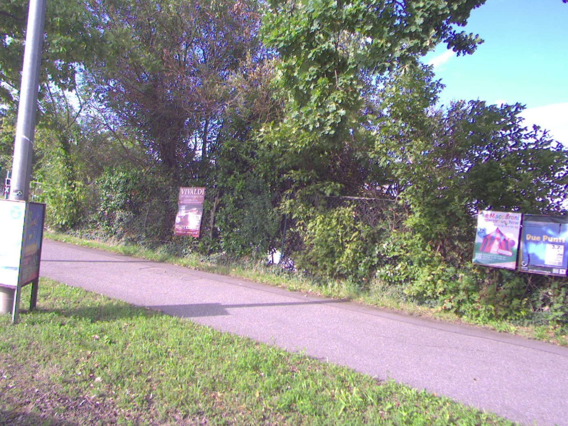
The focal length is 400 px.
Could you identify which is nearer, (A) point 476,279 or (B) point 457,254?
(A) point 476,279

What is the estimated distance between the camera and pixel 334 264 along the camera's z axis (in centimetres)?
768

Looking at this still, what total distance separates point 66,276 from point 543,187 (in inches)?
317

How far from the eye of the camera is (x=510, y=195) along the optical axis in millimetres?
7230

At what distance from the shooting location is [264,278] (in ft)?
27.2

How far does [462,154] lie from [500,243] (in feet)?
6.83

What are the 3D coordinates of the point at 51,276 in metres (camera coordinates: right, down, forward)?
(-4.00, 1.05, 6.65)

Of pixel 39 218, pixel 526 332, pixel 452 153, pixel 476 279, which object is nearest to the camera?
pixel 39 218

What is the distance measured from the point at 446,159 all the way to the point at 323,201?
2.43 meters

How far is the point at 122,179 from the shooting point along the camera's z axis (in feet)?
36.4

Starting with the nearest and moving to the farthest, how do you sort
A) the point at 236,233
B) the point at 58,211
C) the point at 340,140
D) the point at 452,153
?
the point at 340,140, the point at 452,153, the point at 236,233, the point at 58,211

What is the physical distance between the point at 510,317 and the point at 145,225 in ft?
27.5

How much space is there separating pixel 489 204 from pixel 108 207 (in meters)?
9.68

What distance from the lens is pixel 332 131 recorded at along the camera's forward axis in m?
4.06

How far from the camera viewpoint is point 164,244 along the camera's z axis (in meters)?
10.4

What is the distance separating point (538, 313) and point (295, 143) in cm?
512

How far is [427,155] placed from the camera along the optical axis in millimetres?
7327

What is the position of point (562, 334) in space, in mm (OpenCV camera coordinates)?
(4023, 1700, 5957)

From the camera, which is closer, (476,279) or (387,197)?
(476,279)

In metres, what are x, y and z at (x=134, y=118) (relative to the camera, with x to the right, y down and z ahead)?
(-3.87, -2.34, 10.23)

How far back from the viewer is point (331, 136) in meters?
4.11

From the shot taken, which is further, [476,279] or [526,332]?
[476,279]

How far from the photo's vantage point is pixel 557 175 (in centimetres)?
673
